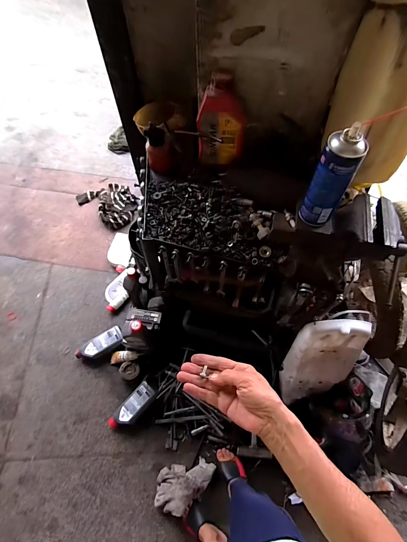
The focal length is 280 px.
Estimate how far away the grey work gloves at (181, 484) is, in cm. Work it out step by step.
Opposite edges: (202, 458), (172, 516)
Physical span ≈ 25.5 cm
Span in the image = √((202 - 172)² + (516 - 458)²) = 65 px
Distance = focal length × physical span / span in the image = 280 × 25.5 / 65 = 109.8 cm
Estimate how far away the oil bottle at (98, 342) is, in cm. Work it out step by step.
Opposite edges: (77, 358), (121, 332)
Physical span ≈ 24.5 cm
Span in the image = √((121 - 77)² + (358 - 332)²) = 51 px
Distance = focal length × physical span / span in the image = 280 × 24.5 / 51 = 134.5 cm
